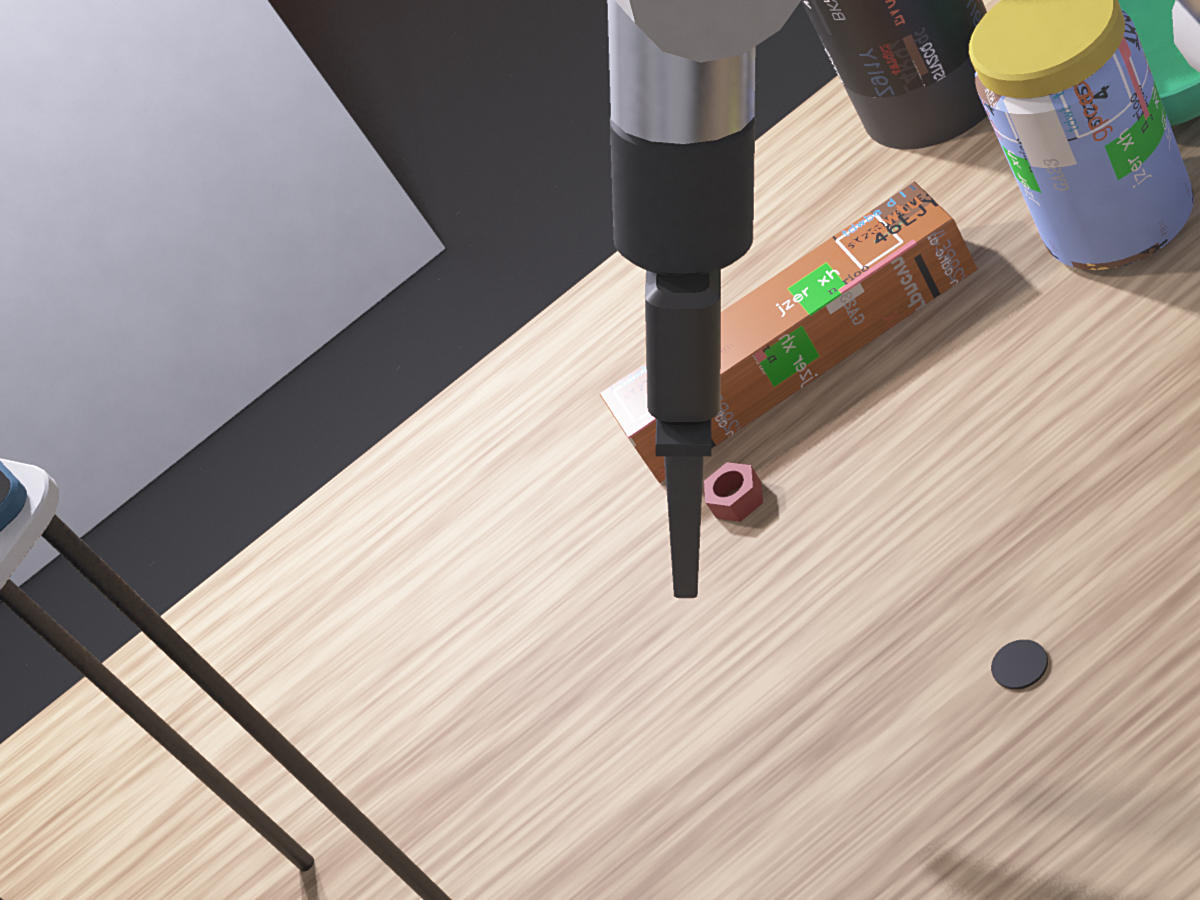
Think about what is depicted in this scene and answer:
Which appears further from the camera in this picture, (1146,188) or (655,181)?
(1146,188)

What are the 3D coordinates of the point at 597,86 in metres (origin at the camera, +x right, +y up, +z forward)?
(-0.003, 0.440, 2.446)

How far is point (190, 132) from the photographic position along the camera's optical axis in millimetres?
2152

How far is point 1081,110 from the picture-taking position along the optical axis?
0.922m

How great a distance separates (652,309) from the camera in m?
0.741

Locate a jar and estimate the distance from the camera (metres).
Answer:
[1082,128], 0.929 metres

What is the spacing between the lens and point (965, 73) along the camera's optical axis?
3.597ft

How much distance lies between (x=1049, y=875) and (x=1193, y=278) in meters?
0.321

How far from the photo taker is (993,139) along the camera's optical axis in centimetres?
110.3

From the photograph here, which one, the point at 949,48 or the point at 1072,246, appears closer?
the point at 1072,246

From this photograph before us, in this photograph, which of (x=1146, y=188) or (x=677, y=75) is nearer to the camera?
(x=677, y=75)

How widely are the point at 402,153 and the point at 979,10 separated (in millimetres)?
1532

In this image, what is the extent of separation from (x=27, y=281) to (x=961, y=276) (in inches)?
53.79

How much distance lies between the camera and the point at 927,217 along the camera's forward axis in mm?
1027

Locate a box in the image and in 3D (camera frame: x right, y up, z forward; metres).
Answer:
(816, 314), at (0.110, 0.069, 1.022)

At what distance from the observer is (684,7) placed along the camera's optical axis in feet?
2.199

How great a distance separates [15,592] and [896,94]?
0.543 m

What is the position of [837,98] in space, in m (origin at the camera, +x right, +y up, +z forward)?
(0.140, 0.207, 1.191)

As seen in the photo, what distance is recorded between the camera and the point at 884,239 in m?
1.031
